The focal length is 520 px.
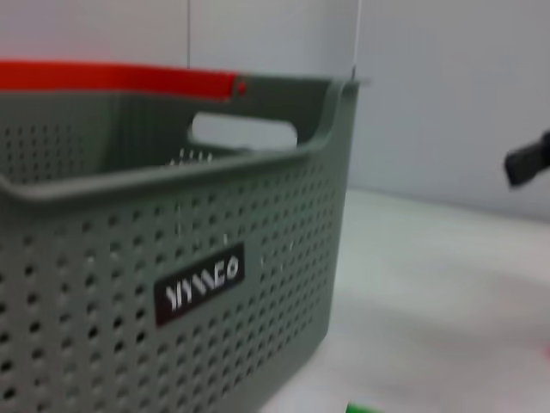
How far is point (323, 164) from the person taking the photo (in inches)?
12.29

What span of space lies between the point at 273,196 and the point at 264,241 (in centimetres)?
2.4

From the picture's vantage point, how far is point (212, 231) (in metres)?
0.231

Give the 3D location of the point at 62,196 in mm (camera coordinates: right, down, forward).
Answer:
(-63, -4, 161)

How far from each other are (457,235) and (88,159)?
1.476 ft

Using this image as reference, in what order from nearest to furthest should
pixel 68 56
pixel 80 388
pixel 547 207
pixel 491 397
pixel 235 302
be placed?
pixel 80 388
pixel 235 302
pixel 491 397
pixel 68 56
pixel 547 207

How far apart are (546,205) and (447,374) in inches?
19.57

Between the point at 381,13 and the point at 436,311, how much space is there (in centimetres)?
53.7

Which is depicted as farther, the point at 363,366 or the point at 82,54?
the point at 82,54

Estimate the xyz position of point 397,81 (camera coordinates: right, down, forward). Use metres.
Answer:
(0.200, -0.201, 0.823)

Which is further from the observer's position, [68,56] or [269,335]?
[68,56]

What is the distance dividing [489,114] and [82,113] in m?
0.577

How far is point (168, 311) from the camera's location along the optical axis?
0.217 m

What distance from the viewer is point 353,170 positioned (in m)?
0.890

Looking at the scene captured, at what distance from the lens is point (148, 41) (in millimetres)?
503

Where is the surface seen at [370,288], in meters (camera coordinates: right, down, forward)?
(0.094, 0.074, 0.489)

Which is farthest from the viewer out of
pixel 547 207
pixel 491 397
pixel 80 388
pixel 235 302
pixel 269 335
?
pixel 547 207

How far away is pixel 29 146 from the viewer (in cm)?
41.7

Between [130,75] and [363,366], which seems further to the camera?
[130,75]

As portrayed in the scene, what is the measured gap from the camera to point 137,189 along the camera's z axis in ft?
0.616

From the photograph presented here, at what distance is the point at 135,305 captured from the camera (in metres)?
0.202

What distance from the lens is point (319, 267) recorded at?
0.336 metres

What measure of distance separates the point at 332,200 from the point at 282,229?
0.065 metres
